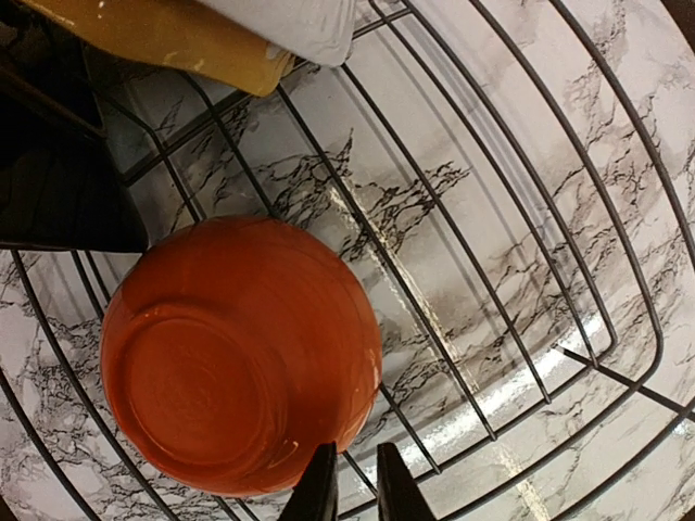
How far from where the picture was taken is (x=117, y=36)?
0.045 m

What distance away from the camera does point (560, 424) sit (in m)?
0.172

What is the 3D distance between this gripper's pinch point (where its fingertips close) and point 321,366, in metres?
0.030

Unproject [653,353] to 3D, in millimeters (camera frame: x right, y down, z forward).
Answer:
(185, 53, 171)

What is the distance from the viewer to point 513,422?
0.147 meters

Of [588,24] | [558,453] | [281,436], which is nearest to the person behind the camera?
[281,436]

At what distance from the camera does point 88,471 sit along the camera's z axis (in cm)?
17.2

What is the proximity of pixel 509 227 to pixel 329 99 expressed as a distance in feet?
0.347

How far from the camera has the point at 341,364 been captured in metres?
0.113

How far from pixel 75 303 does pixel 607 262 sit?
29.6 centimetres

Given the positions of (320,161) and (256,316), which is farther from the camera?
(320,161)

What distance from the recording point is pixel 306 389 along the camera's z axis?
0.337 feet

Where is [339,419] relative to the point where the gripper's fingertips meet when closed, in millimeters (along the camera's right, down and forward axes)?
(-6, -5, 18)

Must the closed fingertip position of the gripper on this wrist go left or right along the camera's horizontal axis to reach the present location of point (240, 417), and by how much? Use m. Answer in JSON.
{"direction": "left", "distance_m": 0.032}

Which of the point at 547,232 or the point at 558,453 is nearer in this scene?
the point at 558,453

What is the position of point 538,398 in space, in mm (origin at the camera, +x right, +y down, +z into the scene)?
(98, 70, 171)

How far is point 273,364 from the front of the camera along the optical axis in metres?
0.095

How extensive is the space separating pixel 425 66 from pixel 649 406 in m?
0.246

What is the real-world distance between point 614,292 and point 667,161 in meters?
0.096

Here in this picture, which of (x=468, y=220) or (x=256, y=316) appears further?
(x=468, y=220)

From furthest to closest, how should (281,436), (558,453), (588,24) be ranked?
(588,24), (558,453), (281,436)

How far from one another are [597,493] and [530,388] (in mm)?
81

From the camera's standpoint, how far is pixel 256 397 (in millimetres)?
91

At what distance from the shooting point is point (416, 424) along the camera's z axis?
17.1cm

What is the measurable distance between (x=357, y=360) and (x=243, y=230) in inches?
2.28

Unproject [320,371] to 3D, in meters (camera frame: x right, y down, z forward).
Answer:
(-0.010, 0.031, 0.107)

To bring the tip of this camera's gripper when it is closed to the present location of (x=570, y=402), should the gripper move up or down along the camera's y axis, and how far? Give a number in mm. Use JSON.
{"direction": "down", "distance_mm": 22}
